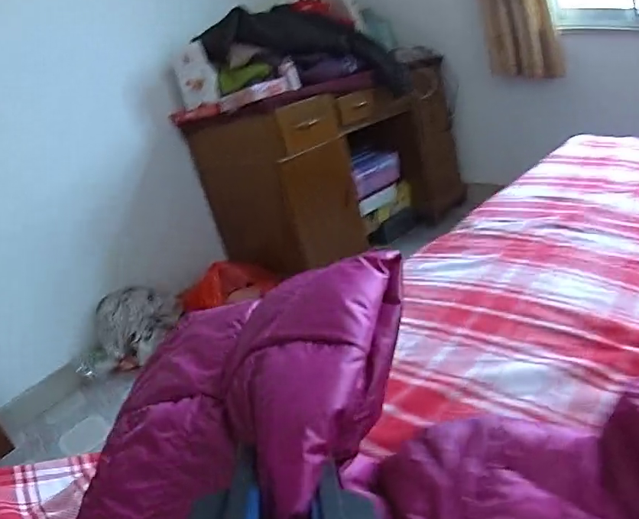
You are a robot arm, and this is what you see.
[request] Estimate how far the point at <481, 109> lies from the point at <381, 130> in the physical scene. Answer in a sentence.
[reply] The segment joining the point at <381, 130> and the point at <481, 109> has a length of 20.4 inches.
[request] Say which is nearer to the lens: the point at <577, 173> or the point at <626, 463>. Answer in a sentence.
[reply] Of the point at <577, 173> and the point at <626, 463>, the one in front from the camera's view is the point at <626, 463>.
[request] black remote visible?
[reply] no
[request] Can the camera see the jacket right now?
[reply] yes
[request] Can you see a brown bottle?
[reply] no
